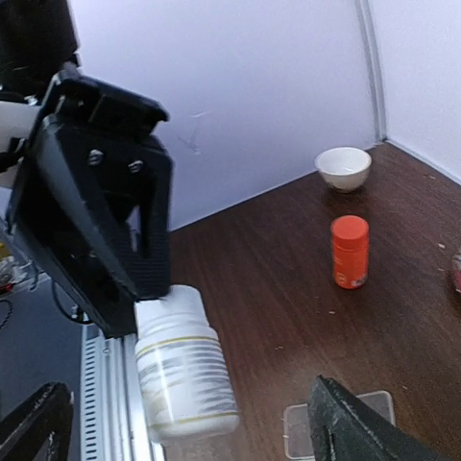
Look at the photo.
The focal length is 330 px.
[request] Sweeping a vertical line from the image's left edge toward its right, would it reach the orange bottle seen at (349, 230) before the white-capped bottle seen at (186, 391)?
[reply] no
[request] Would it be a mistake to say the white-capped bottle seen at (186, 391) is farther from the camera than the orange bottle seen at (349, 230)?
[reply] yes
[request] If the orange bottle seen at (349, 230) were pushed farther away from the gripper in the camera view, which side of the gripper would it end up on, left or right?
[reply] right
[request] If a function returns true when its first argument is nearer the camera, does `check(the white-capped bottle seen at (186, 391), the orange bottle seen at (349, 230))` return true?
[reply] yes
[request] To drag a selection box from the center of the white-capped bottle seen at (186, 391) to the center of the orange bottle seen at (349, 230) in top-origin pixel coordinates, would the y displacement be positive or negative?
[reply] negative
